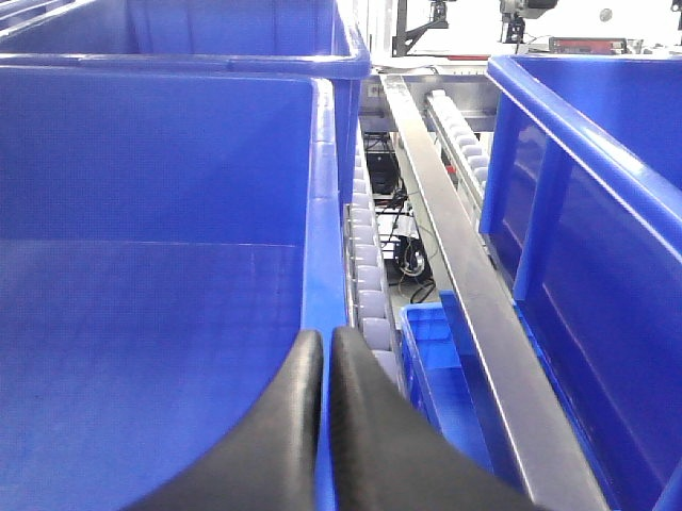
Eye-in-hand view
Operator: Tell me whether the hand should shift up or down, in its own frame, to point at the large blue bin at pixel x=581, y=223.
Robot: Down
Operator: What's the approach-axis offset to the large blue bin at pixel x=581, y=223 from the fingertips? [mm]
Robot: 206 millimetres
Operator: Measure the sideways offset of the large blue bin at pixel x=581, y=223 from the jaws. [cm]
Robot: Right: 16.0 centimetres
